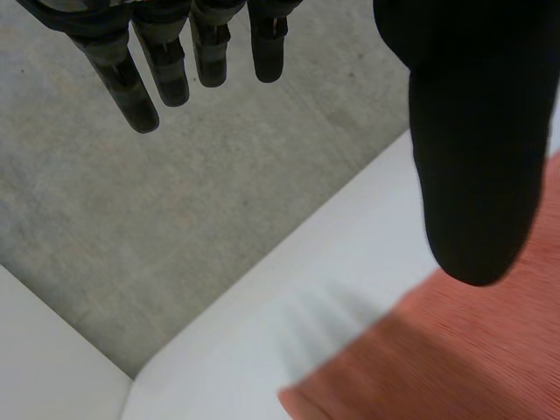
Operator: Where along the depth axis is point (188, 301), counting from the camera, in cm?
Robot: 62.3 centimeters.
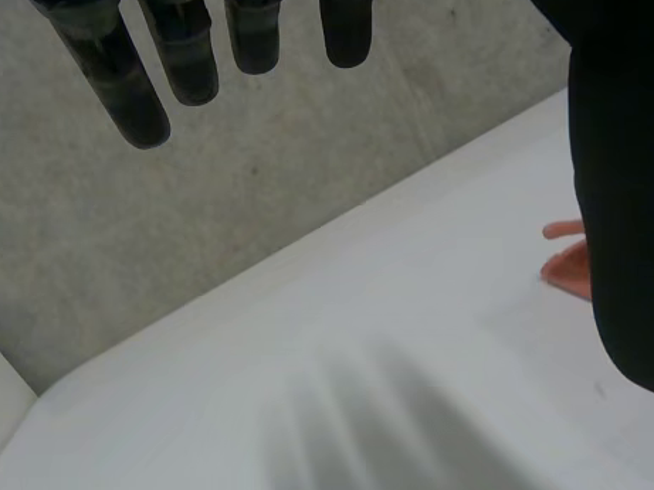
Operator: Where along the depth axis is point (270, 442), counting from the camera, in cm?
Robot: 30.5 centimeters.
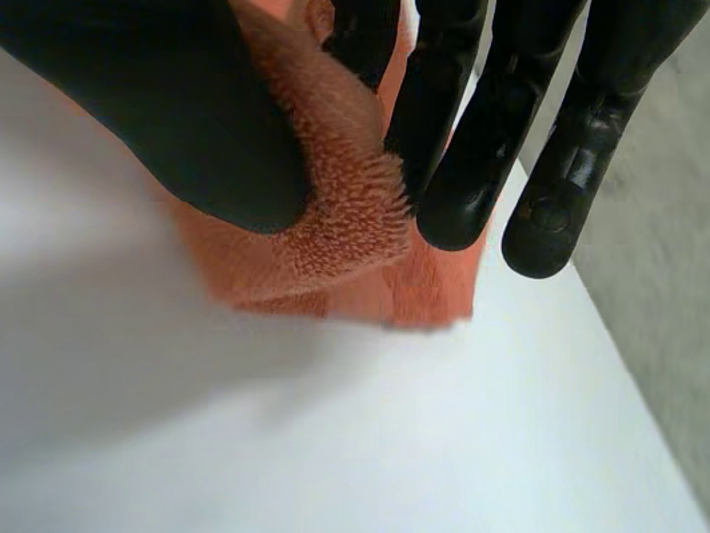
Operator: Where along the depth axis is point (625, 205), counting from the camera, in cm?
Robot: 51.6 centimeters.
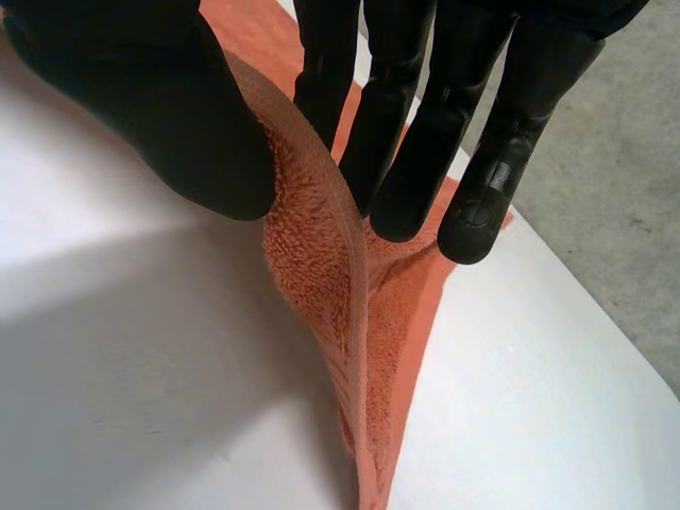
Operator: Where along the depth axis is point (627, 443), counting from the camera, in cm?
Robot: 34.5 centimeters.
